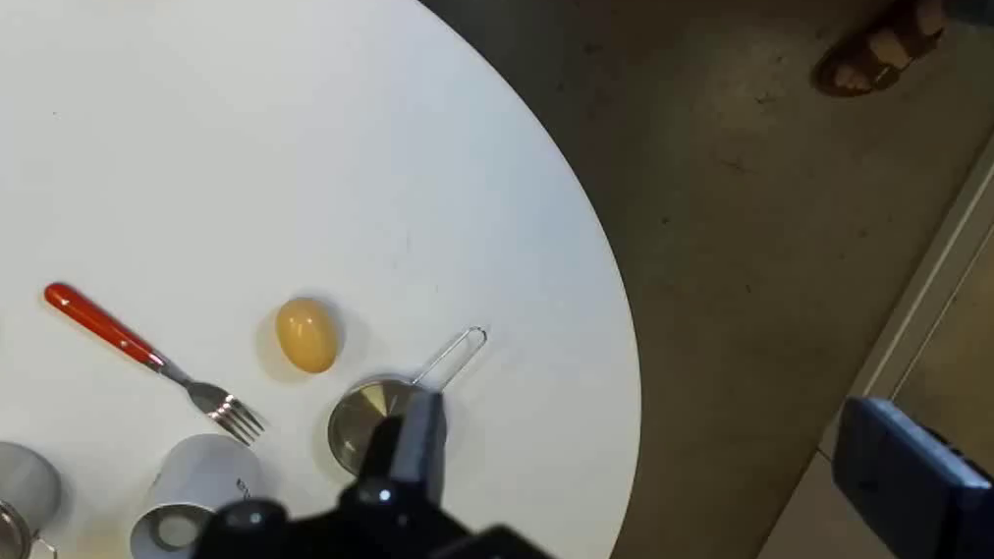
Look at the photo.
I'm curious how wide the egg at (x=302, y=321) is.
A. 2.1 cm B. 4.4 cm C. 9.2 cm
B

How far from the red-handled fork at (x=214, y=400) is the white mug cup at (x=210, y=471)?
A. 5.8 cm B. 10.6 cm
A

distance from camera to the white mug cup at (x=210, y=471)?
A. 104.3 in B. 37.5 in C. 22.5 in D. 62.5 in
C

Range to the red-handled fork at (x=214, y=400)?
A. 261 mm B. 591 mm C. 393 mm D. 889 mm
B

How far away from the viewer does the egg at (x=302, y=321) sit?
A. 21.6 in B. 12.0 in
A

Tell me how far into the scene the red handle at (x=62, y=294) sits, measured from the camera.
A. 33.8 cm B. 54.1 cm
B

